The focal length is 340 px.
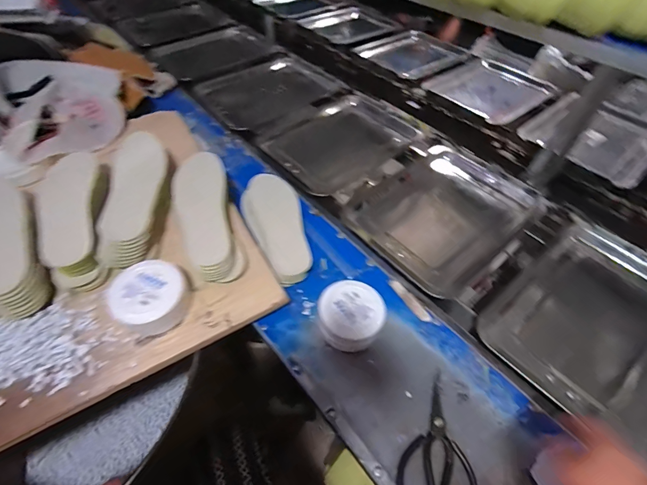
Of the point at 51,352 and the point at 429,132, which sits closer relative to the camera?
the point at 51,352

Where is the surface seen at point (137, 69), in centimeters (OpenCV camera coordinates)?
(-54.4, -50.6, 99.3)

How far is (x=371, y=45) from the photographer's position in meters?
1.23

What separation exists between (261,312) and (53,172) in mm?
507

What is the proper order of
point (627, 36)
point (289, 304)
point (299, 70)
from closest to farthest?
point (627, 36)
point (289, 304)
point (299, 70)

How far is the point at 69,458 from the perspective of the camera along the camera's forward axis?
32.08 inches

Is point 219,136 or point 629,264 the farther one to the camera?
point 219,136

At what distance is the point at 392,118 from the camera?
2.896 feet

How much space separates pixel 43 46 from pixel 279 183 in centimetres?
65.0

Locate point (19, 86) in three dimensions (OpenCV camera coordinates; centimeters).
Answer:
(-68.4, -35.3, 76.4)

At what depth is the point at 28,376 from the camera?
18.09 inches

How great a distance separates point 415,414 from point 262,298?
286 millimetres

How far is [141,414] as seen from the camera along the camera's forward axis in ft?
2.84

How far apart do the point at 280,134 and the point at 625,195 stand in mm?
771

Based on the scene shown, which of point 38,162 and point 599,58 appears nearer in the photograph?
point 599,58

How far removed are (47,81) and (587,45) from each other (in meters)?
1.00

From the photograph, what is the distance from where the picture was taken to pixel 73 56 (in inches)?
35.63

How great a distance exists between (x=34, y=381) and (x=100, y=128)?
1.829ft

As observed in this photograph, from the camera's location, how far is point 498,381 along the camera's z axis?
1.704 feet

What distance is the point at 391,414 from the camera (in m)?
0.49

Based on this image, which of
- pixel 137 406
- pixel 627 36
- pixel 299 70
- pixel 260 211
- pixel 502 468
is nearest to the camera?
pixel 627 36

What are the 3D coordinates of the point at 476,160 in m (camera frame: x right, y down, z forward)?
(0.349, -0.188, 0.776)

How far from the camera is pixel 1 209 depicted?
0.63 m
